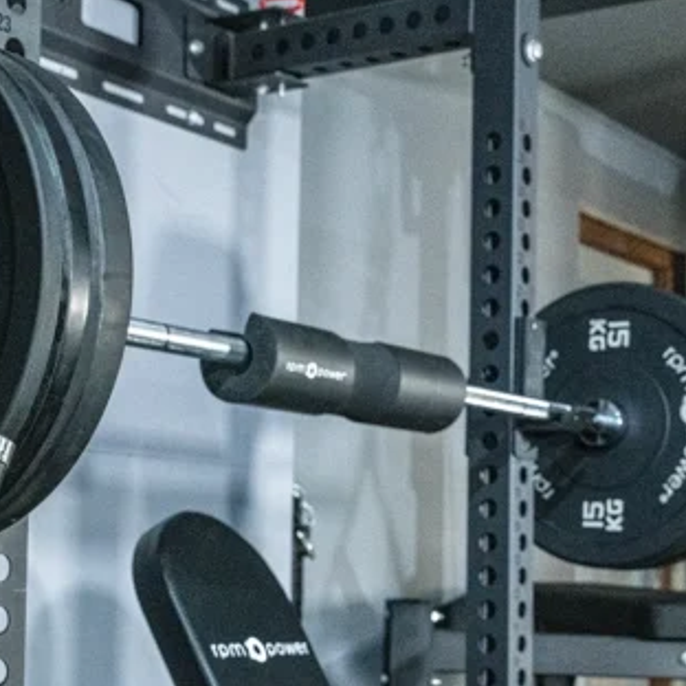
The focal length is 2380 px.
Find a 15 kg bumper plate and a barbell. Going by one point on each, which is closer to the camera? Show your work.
15 kg bumper plate: at (662, 429), depth: about 404.2 cm
Barbell: at (23, 322), depth: about 217.8 cm
Depths: 217.8 < 404.2
Closer: barbell
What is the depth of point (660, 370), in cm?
407.6
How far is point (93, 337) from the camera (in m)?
2.216
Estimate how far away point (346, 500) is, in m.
5.078
